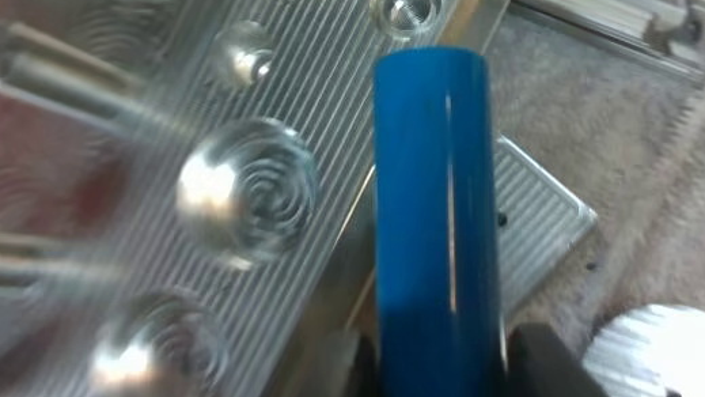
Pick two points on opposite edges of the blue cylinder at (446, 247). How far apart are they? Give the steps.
Real size ≈ 1.4 cm
Opposite edges: (375, 252), (495, 245)
Apparent size = √((495 - 375)² + (252 - 245)²) = 120 px
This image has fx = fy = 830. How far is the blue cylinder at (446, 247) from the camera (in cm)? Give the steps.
Distance = focal length × real size / apparent size = 830 × 1.4 / 120 = 9.7 cm
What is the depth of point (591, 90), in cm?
26.4
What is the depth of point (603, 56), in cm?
26.5
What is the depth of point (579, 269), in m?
0.255
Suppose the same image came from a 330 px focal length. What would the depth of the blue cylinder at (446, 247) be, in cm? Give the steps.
Distance = focal length × real size / apparent size = 330 × 1.4 / 120 = 3.8 cm
